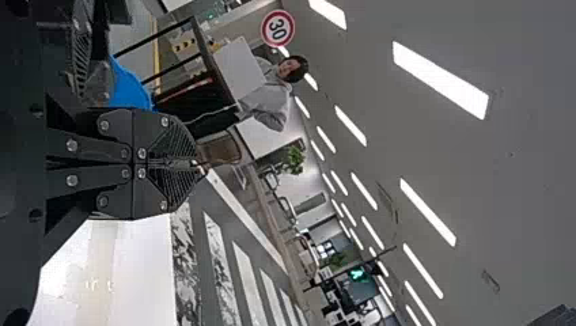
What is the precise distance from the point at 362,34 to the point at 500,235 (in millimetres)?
2879

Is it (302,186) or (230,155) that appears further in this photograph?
(302,186)

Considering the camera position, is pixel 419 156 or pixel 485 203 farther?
pixel 419 156

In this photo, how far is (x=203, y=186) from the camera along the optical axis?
3801 mm

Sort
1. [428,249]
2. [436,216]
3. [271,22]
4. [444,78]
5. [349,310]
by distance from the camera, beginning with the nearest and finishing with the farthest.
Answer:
[444,78], [271,22], [436,216], [428,249], [349,310]

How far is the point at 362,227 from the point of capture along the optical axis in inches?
281.04

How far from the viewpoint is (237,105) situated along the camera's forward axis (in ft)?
6.425

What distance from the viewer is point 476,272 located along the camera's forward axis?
3875 mm

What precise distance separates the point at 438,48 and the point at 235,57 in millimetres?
1890

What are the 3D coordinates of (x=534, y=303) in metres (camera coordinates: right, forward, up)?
(2.482, 3.007, -1.459)

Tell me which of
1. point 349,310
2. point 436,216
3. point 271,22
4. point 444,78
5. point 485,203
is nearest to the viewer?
point 444,78

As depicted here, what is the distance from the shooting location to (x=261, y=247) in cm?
532.1

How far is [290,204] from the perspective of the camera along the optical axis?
7655 mm

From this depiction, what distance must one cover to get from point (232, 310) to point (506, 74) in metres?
3.010

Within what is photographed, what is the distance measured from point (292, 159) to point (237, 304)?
200.25 inches

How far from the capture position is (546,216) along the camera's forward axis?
234.8cm

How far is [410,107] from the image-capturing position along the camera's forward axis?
140.38 inches

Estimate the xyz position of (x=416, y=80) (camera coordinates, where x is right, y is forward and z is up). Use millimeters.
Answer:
(1358, 3225, 888)

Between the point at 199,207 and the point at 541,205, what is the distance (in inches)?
125.32

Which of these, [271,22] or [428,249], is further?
[428,249]

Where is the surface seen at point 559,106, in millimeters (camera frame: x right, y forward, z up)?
(1691, 1859, 350)

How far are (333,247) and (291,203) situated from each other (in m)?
1.530

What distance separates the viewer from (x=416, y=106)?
3.449 metres
